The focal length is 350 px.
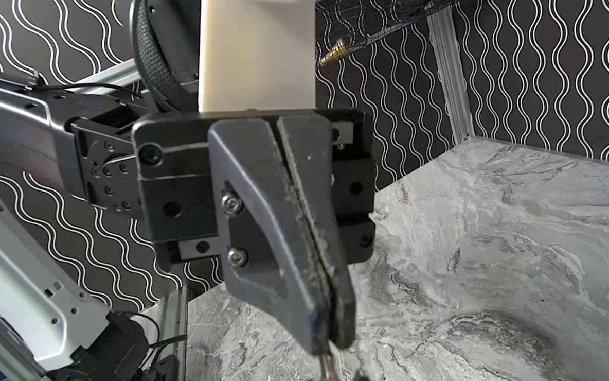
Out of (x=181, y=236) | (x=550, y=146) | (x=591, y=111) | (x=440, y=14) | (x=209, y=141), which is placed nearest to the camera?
(x=209, y=141)

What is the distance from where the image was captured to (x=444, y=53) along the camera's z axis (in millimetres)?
762

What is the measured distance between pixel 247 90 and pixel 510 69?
69.7 centimetres

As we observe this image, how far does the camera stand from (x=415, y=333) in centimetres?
40.2

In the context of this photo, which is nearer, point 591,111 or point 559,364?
point 559,364

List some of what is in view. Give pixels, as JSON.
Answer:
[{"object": "thin metal key", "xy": [328, 364]}]

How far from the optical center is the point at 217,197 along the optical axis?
12.8 centimetres

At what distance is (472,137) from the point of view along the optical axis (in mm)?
819

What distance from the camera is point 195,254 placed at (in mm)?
160

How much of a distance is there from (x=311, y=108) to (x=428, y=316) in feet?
1.15

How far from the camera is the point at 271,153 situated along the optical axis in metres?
0.12

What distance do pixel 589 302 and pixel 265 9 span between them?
41.6 centimetres

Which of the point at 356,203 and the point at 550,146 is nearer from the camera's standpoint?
the point at 356,203

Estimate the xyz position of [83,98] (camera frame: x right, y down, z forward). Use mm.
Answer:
(-166, -65, 281)

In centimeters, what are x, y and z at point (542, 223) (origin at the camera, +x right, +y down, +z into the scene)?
(33.9, 4.3, 45.8)

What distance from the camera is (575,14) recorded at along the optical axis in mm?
510

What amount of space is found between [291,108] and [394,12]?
655mm

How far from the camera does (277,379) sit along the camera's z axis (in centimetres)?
43.6
